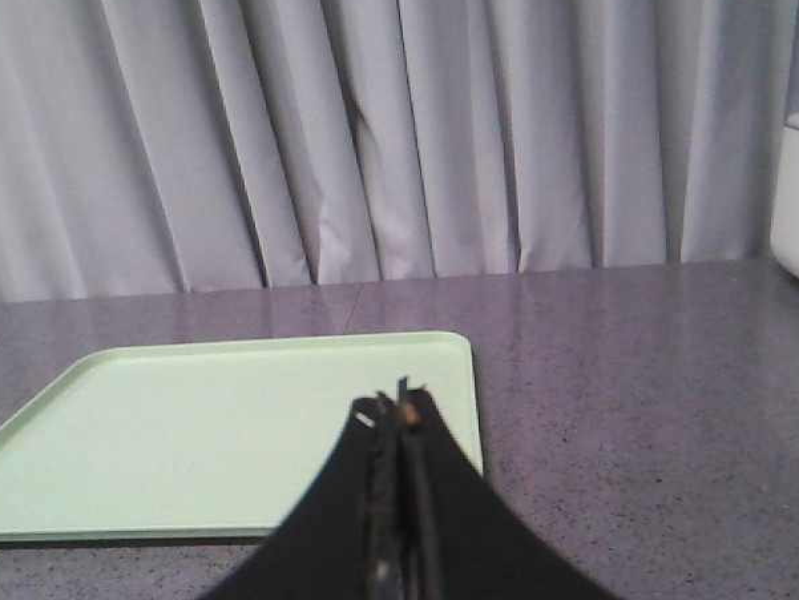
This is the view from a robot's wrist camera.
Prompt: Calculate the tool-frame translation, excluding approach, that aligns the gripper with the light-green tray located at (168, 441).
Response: left by 16.8 centimeters and down by 23.1 centimeters

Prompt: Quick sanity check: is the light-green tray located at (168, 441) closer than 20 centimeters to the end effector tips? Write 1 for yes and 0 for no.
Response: 0

